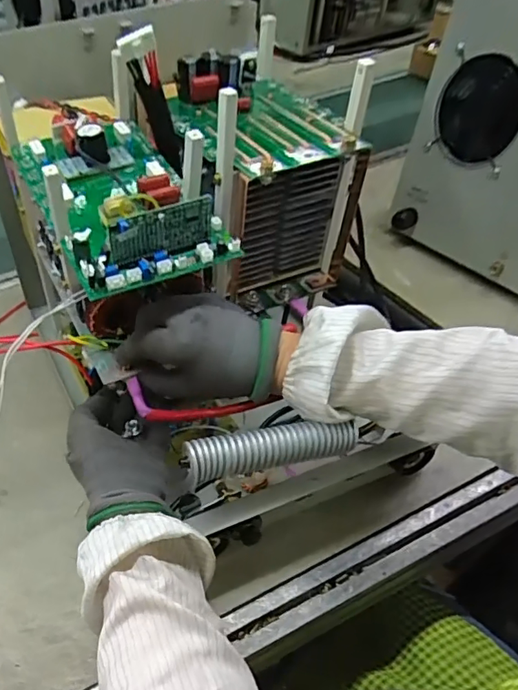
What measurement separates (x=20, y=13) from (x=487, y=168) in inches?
38.83

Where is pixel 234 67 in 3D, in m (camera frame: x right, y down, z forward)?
(-0.036, -0.246, 0.573)

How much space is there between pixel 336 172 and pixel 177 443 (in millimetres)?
289

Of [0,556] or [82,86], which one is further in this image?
[82,86]

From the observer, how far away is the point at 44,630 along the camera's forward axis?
37.6 centimetres

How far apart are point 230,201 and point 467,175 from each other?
0.416 m

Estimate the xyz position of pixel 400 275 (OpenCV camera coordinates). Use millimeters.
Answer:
(188, -77, 841)

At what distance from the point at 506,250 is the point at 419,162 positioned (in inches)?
6.73

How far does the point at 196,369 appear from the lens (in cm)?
41.1

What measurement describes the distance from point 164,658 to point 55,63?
0.581 meters

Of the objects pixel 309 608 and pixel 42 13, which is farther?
pixel 42 13

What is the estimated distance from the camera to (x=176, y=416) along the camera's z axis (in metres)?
0.436

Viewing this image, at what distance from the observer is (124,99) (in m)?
0.553

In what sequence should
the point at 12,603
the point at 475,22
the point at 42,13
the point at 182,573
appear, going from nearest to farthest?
the point at 182,573, the point at 12,603, the point at 475,22, the point at 42,13

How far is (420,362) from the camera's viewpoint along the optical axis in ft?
1.304

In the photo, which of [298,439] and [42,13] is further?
[42,13]

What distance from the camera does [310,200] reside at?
55.5 cm

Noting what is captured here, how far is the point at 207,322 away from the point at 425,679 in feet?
1.436

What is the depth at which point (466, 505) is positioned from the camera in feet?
1.756

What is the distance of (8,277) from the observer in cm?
76.7

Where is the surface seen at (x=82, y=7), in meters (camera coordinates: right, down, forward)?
(-0.404, -0.688, 1.259)

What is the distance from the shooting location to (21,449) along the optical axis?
0.525 m

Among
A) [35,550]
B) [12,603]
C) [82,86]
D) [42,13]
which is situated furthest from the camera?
[42,13]
